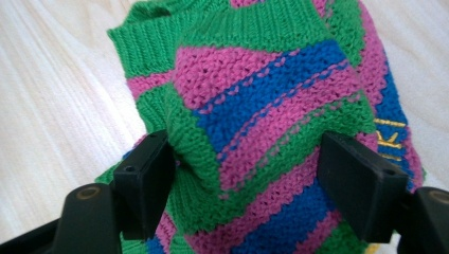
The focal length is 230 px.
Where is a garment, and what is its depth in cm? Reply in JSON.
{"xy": [254, 74], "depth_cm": 7.8}
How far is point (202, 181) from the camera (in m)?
0.081
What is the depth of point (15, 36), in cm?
14.5
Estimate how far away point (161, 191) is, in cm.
7.8
